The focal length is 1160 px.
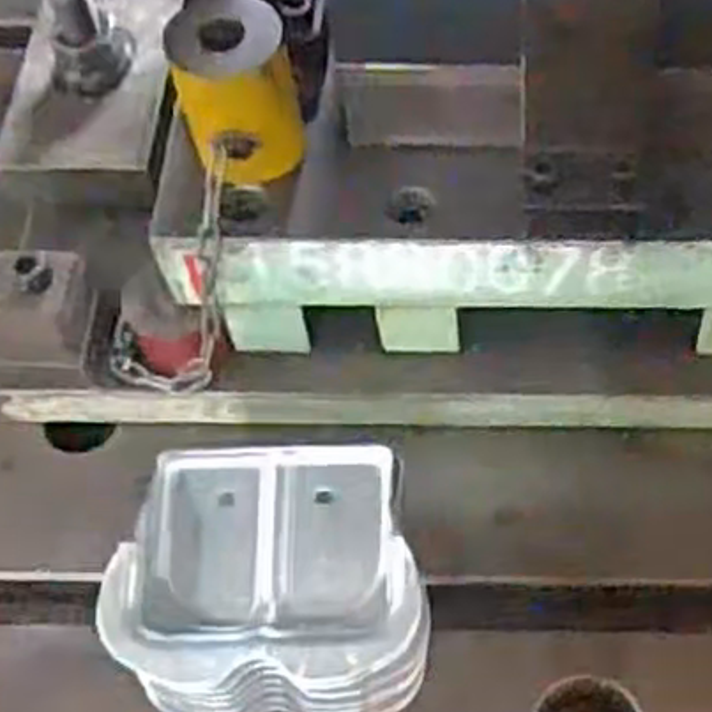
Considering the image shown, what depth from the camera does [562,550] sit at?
0.555 metres

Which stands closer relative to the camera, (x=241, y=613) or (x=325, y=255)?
(x=241, y=613)

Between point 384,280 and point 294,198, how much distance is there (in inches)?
2.14

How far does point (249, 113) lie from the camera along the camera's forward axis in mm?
532

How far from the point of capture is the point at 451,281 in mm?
538

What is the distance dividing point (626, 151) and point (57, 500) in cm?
34.2

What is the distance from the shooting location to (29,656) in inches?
22.48

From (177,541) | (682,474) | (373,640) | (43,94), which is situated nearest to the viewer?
(373,640)

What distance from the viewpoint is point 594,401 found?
0.581 metres

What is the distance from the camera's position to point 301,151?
0.544 metres

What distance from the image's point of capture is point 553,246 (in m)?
0.514

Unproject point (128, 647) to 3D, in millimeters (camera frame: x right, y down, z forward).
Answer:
(-86, 112, 456)

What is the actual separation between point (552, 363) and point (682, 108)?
6.00 inches

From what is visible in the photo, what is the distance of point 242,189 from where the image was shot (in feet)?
1.777

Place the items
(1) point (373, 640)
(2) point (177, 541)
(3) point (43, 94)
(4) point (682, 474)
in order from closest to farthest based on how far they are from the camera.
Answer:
(1) point (373, 640) < (2) point (177, 541) < (4) point (682, 474) < (3) point (43, 94)

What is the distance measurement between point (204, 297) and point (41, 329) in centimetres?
7.6

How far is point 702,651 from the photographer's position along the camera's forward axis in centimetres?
52.1

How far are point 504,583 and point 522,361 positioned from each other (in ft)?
0.371

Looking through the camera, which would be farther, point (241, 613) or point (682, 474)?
point (682, 474)

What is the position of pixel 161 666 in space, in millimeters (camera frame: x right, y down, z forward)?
(-74, 120, 455)

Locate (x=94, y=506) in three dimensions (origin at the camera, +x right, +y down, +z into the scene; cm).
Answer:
(-13.4, 7.9, 62.7)

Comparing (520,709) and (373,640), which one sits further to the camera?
(520,709)

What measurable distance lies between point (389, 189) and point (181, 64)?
101mm
